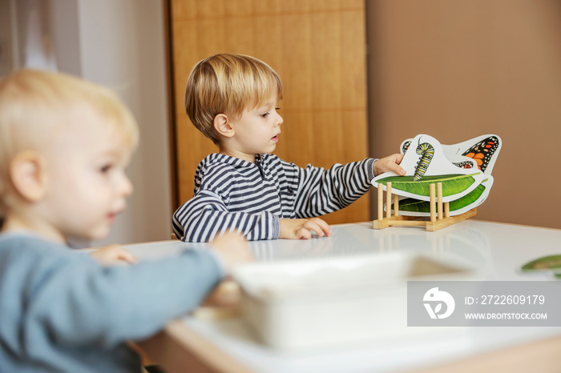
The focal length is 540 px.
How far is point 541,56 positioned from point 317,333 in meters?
1.66

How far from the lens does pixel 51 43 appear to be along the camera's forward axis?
10.8ft

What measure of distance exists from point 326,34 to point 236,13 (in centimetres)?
43

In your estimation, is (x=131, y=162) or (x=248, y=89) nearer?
(x=248, y=89)

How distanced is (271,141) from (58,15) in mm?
2433

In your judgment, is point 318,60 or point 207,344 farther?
point 318,60

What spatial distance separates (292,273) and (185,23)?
88.4 inches

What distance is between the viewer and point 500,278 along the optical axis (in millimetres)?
558

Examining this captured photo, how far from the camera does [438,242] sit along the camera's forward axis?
818 mm

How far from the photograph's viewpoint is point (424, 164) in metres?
1.07

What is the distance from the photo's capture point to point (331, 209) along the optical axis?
130 cm

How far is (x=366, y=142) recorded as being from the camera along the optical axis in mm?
2432

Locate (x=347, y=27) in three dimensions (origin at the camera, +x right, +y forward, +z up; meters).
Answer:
(0.30, 2.40, 0.71)

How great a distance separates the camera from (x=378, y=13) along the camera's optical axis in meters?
2.43

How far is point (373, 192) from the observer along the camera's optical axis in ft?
8.13

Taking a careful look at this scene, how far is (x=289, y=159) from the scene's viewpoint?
2510 mm

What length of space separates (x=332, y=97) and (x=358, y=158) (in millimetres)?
305

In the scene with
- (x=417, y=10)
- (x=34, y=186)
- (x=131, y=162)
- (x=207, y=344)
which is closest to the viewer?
(x=207, y=344)

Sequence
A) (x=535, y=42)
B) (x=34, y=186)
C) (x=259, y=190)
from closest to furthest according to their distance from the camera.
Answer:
(x=34, y=186) < (x=259, y=190) < (x=535, y=42)

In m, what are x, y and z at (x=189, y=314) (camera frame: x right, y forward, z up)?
(-0.08, 0.47, -0.11)

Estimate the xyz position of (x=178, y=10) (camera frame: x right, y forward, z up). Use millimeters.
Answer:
(-479, 2516, 824)

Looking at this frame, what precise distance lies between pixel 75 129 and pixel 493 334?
41 cm
